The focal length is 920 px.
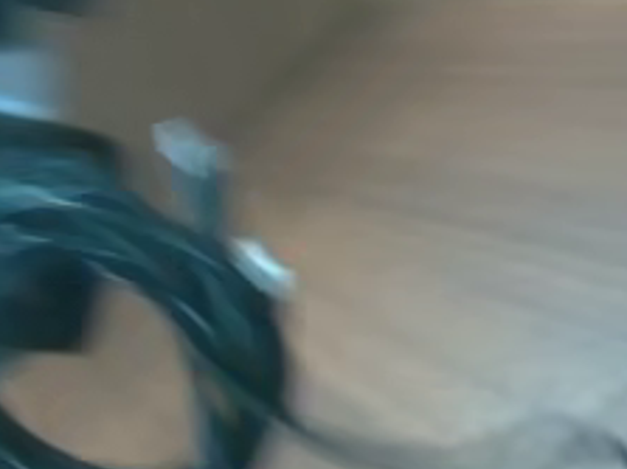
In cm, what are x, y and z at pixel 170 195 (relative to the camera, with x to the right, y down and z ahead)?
(-15.0, -3.9, 102.4)

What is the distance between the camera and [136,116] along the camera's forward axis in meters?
1.001

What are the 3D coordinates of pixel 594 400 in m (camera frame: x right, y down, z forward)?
(0.136, 0.080, 0.424)

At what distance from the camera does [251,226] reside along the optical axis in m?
0.812

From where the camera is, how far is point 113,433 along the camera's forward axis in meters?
0.695

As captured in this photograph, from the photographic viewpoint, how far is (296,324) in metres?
0.648

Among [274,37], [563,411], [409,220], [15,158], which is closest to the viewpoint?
[15,158]

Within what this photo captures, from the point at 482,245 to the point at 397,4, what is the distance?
477mm

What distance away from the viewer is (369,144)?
30.92 inches

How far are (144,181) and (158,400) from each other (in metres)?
0.381

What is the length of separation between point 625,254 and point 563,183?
0.313ft

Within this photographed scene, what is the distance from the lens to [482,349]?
1.651 ft

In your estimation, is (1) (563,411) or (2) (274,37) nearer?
(1) (563,411)

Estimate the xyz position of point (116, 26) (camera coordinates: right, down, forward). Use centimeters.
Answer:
(-19.3, -20.6, 98.1)

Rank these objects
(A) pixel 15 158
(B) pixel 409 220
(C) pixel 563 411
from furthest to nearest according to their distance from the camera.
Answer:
(B) pixel 409 220 > (C) pixel 563 411 > (A) pixel 15 158

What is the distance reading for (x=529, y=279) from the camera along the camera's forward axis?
0.522m

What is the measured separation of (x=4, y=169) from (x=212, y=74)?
0.802 metres

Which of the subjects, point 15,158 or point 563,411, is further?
point 563,411

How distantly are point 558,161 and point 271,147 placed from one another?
37.8cm

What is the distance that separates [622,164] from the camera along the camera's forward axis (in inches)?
21.53

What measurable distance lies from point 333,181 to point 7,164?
1.786 feet

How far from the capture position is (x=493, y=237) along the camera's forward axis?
1.886 ft
